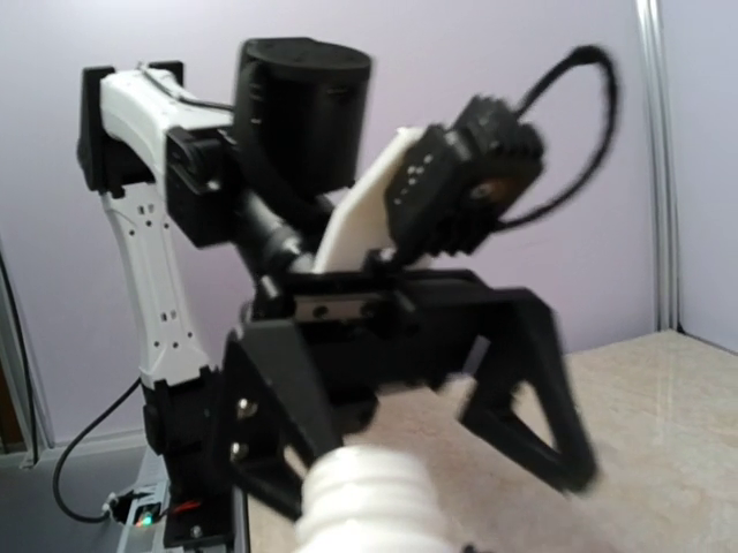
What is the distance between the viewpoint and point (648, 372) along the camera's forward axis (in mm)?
771

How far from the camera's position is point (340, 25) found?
2.530 feet

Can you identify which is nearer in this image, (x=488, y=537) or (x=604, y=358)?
(x=488, y=537)

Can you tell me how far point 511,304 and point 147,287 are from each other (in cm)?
39.4

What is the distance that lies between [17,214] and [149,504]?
1.374 ft

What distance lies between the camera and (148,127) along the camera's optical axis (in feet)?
1.285

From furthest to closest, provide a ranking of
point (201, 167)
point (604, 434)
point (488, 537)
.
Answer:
point (604, 434), point (488, 537), point (201, 167)

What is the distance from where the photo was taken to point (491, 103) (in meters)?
0.175

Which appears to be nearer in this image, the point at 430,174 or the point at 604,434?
the point at 430,174

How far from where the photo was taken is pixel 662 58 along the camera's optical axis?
34.16 inches

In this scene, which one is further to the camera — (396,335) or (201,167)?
(201,167)

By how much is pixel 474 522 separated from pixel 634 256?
0.620 m

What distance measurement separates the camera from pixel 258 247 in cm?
27.5

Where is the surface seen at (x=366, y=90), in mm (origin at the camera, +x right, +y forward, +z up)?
(1, 255, 83)

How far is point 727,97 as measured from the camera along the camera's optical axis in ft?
2.468

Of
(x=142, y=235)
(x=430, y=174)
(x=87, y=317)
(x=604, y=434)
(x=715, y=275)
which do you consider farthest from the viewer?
(x=715, y=275)

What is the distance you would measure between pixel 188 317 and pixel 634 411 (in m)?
0.529

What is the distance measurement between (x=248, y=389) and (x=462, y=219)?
0.089 meters

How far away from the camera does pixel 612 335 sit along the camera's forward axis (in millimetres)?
966

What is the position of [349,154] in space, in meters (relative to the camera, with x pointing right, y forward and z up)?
(-0.006, 0.263, 0.055)

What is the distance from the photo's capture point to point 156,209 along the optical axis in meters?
0.533

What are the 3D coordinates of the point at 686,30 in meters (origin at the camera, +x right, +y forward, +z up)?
(0.500, 0.802, 0.382)

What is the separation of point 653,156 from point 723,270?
22.5 centimetres
